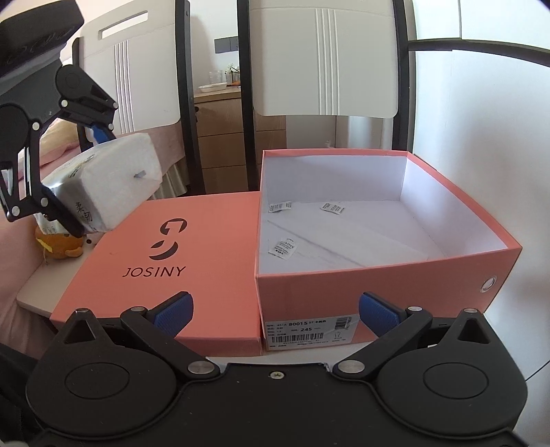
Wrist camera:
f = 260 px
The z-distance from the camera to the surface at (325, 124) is 1.31 meters.
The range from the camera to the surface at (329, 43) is 0.38 meters.
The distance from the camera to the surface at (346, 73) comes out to 0.41 meters.
